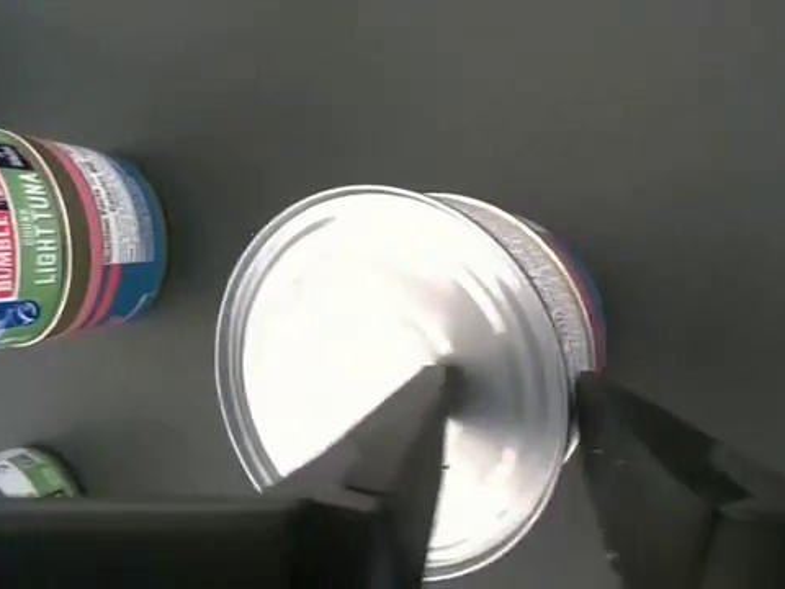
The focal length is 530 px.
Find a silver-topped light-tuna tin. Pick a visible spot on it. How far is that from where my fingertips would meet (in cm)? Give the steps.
Where the fingertips would meet: pixel (511, 389), depth ≈ 10.9 cm
Silver-topped light-tuna tin: pixel (391, 280), depth ≈ 10.8 cm
Forward = object depth - fingertip depth = 10.8 - 10.9 = -0.1 cm
Right of the fingertips ≈ -2.4 cm
Down from the fingertips ≈ -2.2 cm
Straight-line distance = sqrt(forward^2 + right^2 + down^2) = sqrt((-0.1)^2 + (-2.4)^2 + (-2.2)^2) = 3.3 cm
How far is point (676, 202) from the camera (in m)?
0.160
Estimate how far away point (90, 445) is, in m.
0.277
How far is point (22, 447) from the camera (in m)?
0.291
